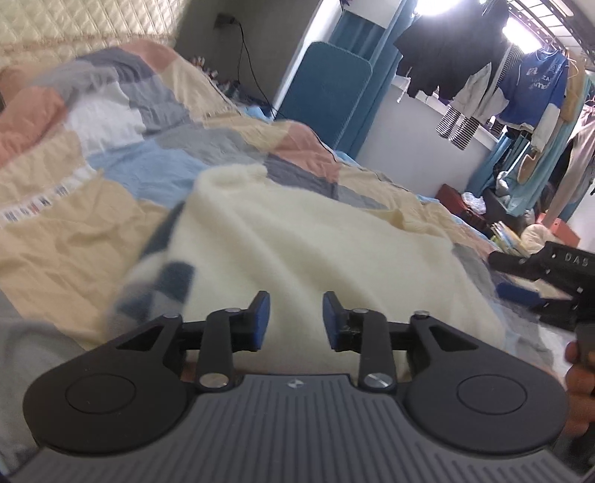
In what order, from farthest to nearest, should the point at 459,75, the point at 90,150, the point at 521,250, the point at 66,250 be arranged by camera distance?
1. the point at 521,250
2. the point at 459,75
3. the point at 90,150
4. the point at 66,250

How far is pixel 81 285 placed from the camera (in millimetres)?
188

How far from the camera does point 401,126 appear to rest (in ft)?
6.645

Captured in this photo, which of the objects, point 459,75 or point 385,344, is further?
point 459,75

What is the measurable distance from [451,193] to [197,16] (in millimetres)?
2094

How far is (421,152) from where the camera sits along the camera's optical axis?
2.101m

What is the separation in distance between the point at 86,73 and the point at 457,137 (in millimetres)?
1844

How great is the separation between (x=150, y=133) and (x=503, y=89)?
71.18 inches

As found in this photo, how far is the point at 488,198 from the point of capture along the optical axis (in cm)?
182.9

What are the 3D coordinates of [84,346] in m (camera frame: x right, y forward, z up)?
(-0.153, 0.142, -0.080)

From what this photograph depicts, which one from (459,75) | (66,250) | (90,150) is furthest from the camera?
(459,75)

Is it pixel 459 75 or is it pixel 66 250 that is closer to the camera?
pixel 66 250

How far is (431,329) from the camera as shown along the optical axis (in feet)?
0.282

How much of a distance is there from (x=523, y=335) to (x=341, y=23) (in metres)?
2.140

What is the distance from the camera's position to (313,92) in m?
1.268

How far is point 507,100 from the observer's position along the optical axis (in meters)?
1.180

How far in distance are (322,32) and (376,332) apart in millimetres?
1824

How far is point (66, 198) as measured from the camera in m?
0.251

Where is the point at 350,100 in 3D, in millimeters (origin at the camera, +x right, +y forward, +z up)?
(247, 1256, 663)

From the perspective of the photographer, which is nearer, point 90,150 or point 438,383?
point 438,383

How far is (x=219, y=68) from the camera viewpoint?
1226mm

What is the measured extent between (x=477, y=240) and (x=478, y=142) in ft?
5.757

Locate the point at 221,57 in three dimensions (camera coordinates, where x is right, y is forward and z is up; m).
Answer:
(-0.406, 1.197, 0.916)
